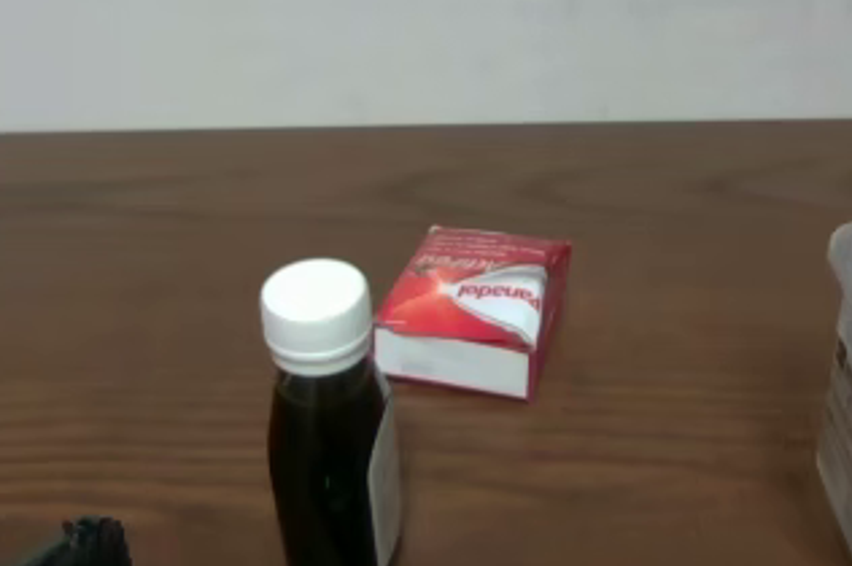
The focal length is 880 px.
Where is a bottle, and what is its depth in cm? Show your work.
Location: (335, 424)
Opposite edges: (269, 439), (396, 427)
Apparent size = sqrt((396 - 269)**2 + (439 - 427)**2) = 128 px
Actual size ~ 3.9 cm
Depth = focal length * actual size / apparent size = 880 * 3.9 / 128 = 26.8 cm
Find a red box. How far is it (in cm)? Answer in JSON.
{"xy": [465, 316], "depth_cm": 36.6}
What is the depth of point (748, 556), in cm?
30.5
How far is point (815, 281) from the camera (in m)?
0.46
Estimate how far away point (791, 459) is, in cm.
34.7
